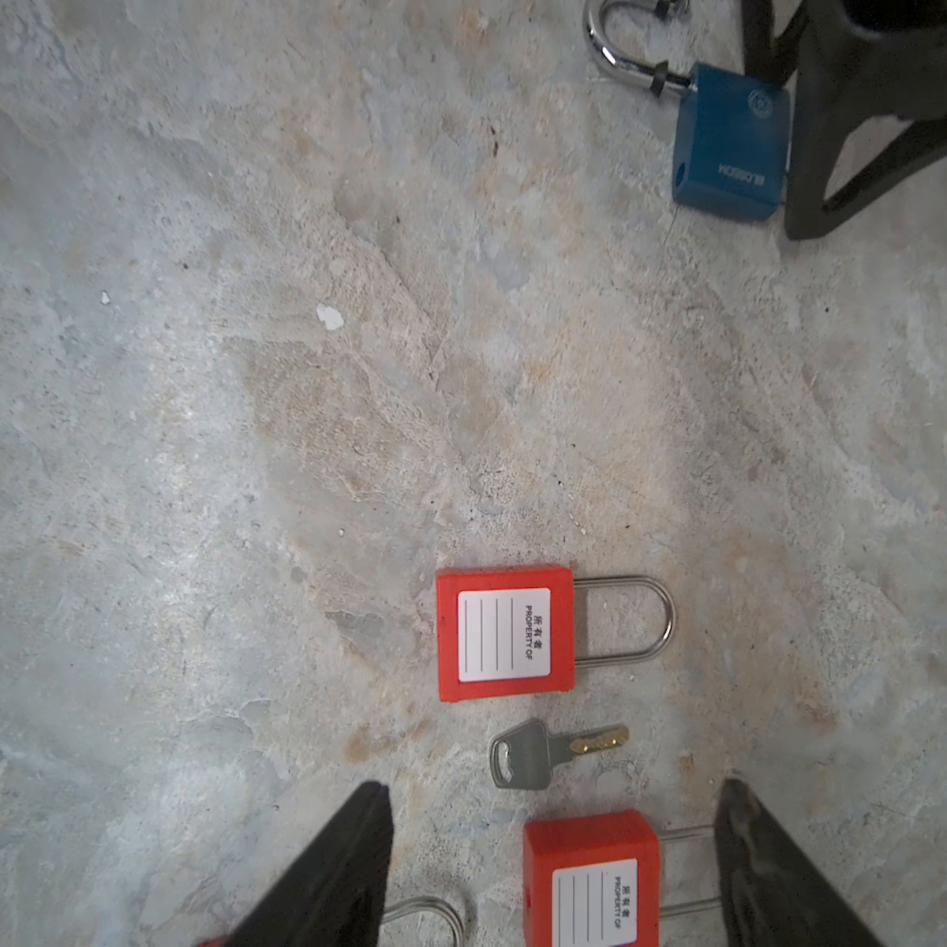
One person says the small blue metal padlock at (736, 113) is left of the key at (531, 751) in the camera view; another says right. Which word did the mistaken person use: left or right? left
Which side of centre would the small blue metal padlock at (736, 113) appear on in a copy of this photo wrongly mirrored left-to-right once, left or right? left
